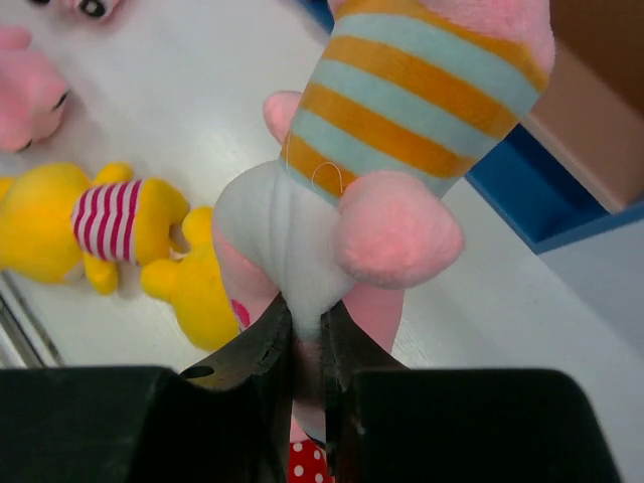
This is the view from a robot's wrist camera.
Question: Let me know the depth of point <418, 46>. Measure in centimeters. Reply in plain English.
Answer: From the lens, point <418, 46> is about 11.4 cm away.

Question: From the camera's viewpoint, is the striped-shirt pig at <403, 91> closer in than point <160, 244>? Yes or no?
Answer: yes

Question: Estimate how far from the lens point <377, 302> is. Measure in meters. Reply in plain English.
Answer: Measured from the camera, point <377, 302> is 0.145 m away.

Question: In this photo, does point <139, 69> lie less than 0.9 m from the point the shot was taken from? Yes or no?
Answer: yes

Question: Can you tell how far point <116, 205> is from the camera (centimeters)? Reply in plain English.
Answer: The distance between the lens and point <116, 205> is 35.8 cm.

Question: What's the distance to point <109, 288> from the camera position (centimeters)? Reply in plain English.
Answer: Along the camera's viewing axis, point <109, 288> is 39.6 cm out.

